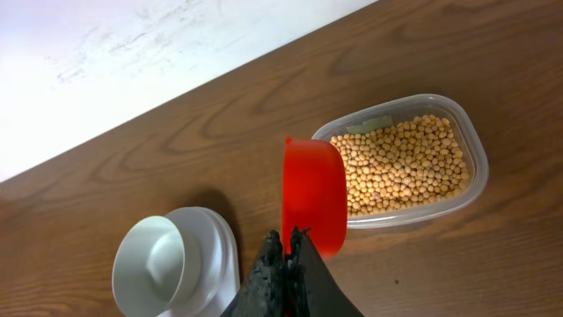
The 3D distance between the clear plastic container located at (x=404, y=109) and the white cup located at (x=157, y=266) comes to 0.373 metres.
